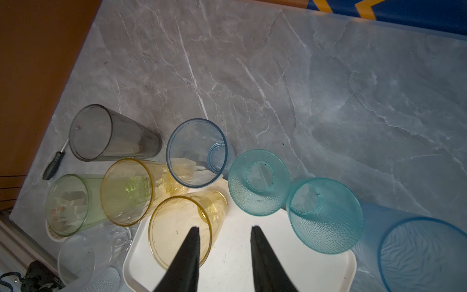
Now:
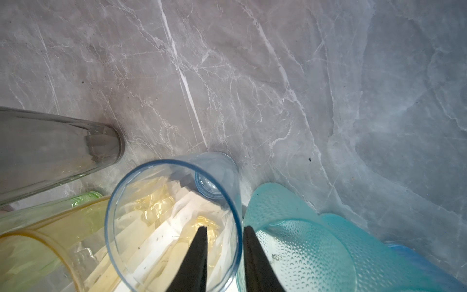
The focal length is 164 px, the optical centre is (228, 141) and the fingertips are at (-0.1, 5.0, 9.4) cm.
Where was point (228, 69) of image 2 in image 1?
[228, 92]
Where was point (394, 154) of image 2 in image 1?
[338, 136]
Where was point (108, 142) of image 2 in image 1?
[154, 138]
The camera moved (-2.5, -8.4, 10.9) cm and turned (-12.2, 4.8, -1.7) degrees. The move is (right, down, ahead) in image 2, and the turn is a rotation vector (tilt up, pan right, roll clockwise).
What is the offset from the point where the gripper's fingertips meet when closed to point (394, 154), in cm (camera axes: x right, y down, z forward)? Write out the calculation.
Match in image 1: (338, 136)
Lens distortion: small
Without the rotation = (338, 136) rotated by (12.2, -4.8, 1.7) degrees = (322, 104)
Parallax in x = 322 - 394 = -72 px
Pixels from centre = 322 - 228 = 94 px
Depth = (focal length * move right - pixels from centre * move ahead) / parallax = (164 * (-2.5) - 94 * 10.9) / (-72) = (-410 - 1024.6) / (-72) = -1434.6 / (-72) = 19.9 cm
Right of the camera: about 20.3 cm
Down from the camera: about 1.5 cm
Offset = (right, down, depth) - fingertips = (20.3, 1.5, 19.9) - (-0.1, 5.0, 9.4) = (20.4, -3.5, 10.5) cm
Between the fingers? no
